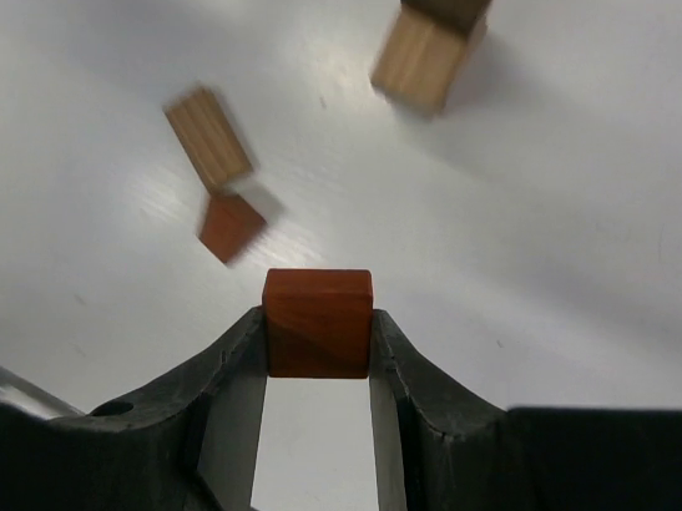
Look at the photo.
Determine whether pixel <536, 393> is positioned farther from the camera than pixel <8, 345>. (Y/N) Answer: N
Determine whether pixel <95, 312> is positioned farther from the camera than pixel <450, 156>. (Y/N) Answer: Y
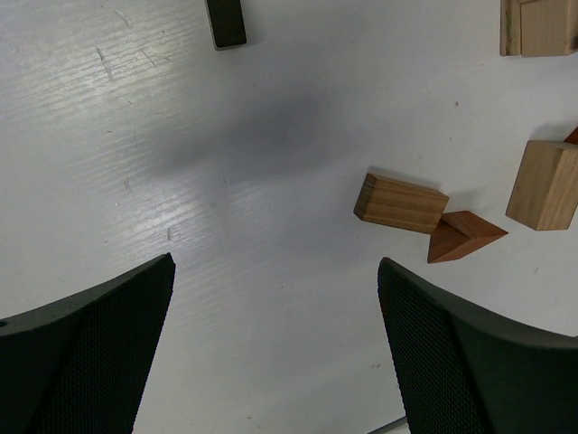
Determine whether pixel <100, 333> is positioned farther from the camera than pixel <126, 150>. (Y/N) Answer: N
Determine whether pixel <294, 110> is positioned farther from the camera than pixel <321, 270>. (Y/N) Answer: N
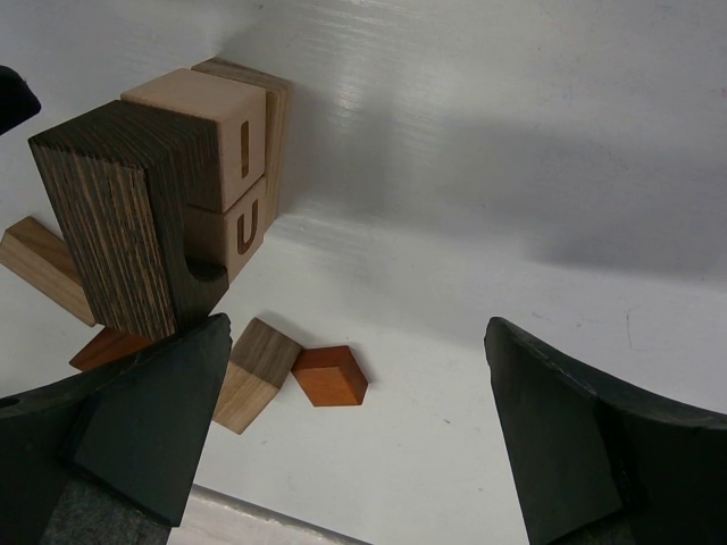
Determine whether pixel <690, 84> is positioned farther from the camera than pixel <357, 371>. (Y/N) Answer: N
Determine whether pixel <467, 184> is positioned farther from the camera than pixel <66, 144>. (Y/N) Answer: Y
